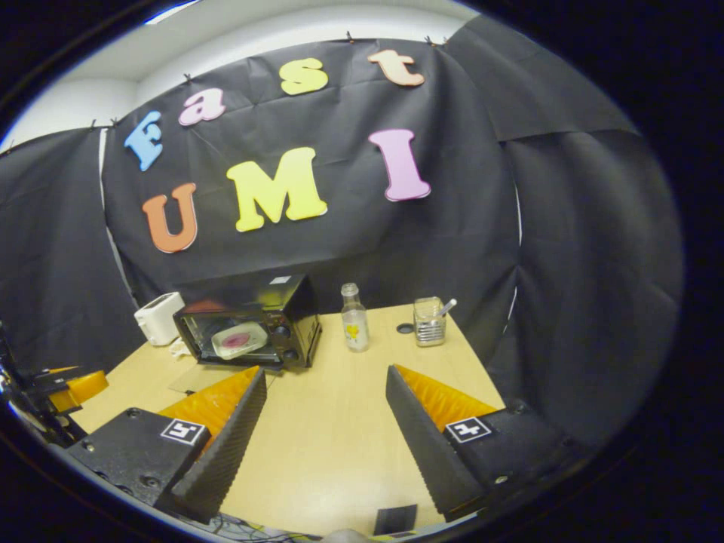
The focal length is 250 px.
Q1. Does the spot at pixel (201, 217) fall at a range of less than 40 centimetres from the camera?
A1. No.

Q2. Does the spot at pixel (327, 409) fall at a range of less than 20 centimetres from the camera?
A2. No.

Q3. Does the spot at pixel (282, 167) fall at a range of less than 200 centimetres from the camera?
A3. Yes.

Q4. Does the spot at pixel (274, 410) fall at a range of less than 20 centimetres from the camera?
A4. No.

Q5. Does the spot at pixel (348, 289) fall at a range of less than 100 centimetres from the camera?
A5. Yes.

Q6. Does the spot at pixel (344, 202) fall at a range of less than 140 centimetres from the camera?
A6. Yes.

